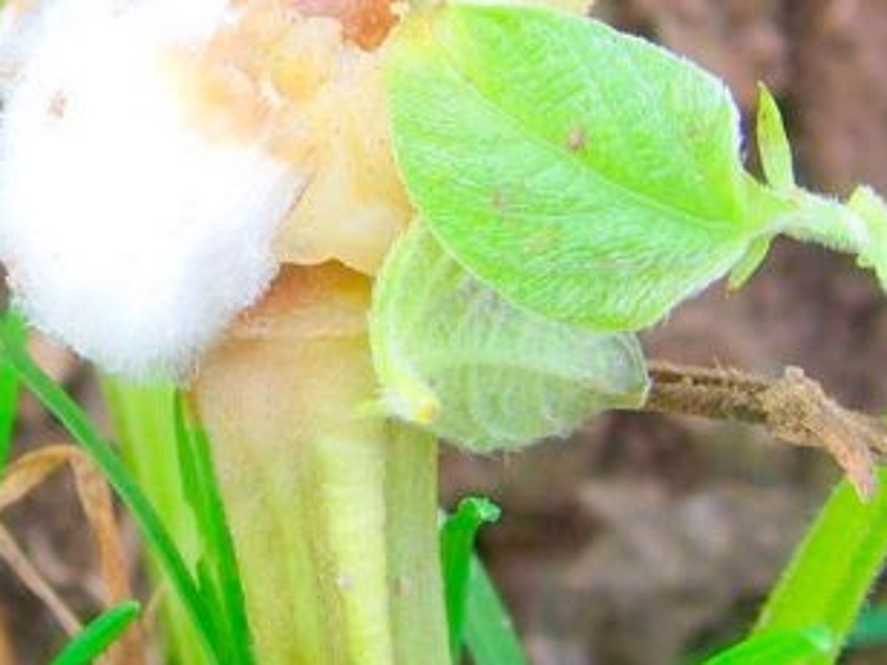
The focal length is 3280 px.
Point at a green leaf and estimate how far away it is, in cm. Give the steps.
Location: (571, 162)
Edge pixels: (390, 53), (738, 260)
Span in pixels = √((738 - 390)² + (260 - 53)²) = 405 px
Real span ≈ 1.7 cm
Depth = focal length × real span / span in pixels = 3280 × 1.7 / 405 = 13.8 cm
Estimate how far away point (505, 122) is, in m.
0.140
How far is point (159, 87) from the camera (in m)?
0.151
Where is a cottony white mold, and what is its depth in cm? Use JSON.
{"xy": [122, 148], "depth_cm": 15.2}
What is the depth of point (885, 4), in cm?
24.6
